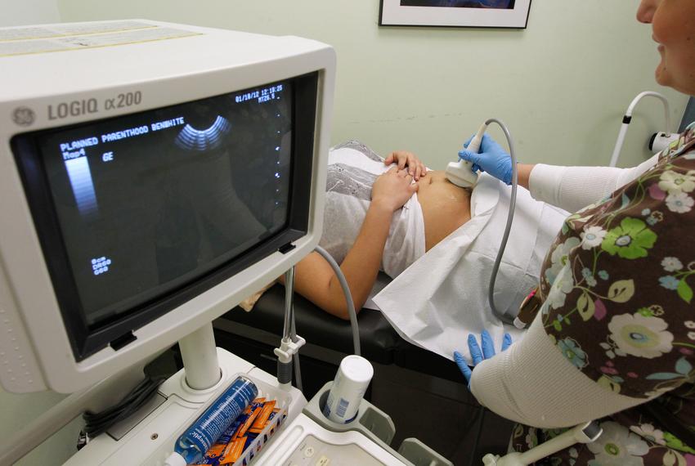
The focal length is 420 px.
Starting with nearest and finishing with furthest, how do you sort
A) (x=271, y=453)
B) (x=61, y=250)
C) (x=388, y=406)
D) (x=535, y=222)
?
1. (x=61, y=250)
2. (x=271, y=453)
3. (x=535, y=222)
4. (x=388, y=406)

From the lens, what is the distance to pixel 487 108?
72.9 inches

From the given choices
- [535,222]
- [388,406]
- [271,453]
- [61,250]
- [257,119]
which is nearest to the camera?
[61,250]

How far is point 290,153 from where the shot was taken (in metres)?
0.56

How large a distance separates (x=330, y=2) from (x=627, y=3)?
118 centimetres

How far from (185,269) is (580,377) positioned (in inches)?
20.8

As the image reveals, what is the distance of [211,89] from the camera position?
38 centimetres

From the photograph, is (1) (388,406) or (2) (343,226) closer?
(2) (343,226)

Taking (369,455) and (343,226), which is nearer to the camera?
(369,455)

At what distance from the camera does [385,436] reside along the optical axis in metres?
0.78

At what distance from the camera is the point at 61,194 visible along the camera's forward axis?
0.35 m

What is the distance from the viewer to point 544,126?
1.90 meters

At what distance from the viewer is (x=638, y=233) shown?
1.58ft

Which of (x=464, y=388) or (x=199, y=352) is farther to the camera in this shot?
(x=464, y=388)

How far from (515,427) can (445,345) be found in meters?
0.28

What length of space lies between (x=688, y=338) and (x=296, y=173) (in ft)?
1.66

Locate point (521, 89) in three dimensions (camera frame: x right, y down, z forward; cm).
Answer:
(75, -62, 182)

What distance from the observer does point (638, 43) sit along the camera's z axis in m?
1.74

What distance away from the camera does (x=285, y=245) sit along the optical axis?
0.59 metres

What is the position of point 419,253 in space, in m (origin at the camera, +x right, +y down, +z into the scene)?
(0.21, 0.06, 1.24)

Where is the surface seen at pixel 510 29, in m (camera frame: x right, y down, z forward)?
(0.66, -0.82, 1.70)

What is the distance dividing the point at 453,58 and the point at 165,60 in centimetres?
159

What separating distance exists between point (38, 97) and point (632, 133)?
2268mm
